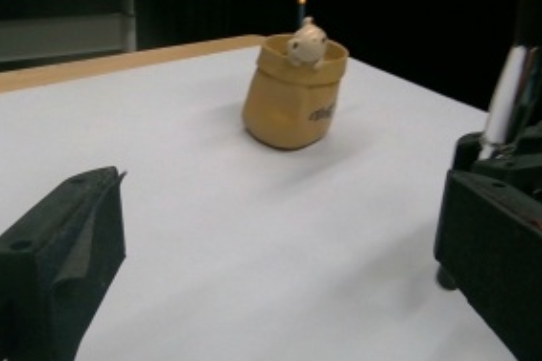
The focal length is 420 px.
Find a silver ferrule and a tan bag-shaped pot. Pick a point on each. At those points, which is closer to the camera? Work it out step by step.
Silver ferrule: at (514, 106), depth ≈ 15.7 cm
Tan bag-shaped pot: at (289, 107), depth ≈ 33.3 cm
Depths: 15.7 < 33.3
Answer: silver ferrule
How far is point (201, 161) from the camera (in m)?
0.33
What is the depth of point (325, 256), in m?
0.26
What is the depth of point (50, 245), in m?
0.07
